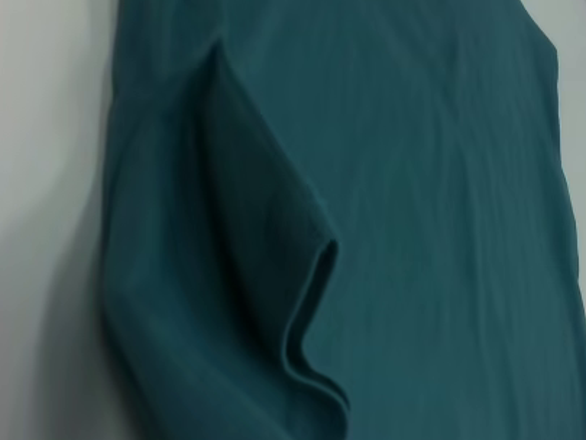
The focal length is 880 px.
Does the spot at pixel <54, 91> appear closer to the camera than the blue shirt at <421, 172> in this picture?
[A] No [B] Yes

B

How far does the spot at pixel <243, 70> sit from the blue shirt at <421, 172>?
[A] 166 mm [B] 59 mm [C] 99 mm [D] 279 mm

A

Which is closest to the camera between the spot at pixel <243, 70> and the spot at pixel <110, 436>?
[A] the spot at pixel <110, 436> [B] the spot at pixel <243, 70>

A

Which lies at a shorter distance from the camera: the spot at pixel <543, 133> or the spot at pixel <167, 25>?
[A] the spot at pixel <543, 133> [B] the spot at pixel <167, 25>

B

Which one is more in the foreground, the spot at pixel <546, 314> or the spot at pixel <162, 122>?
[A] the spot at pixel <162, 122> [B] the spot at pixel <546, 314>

A

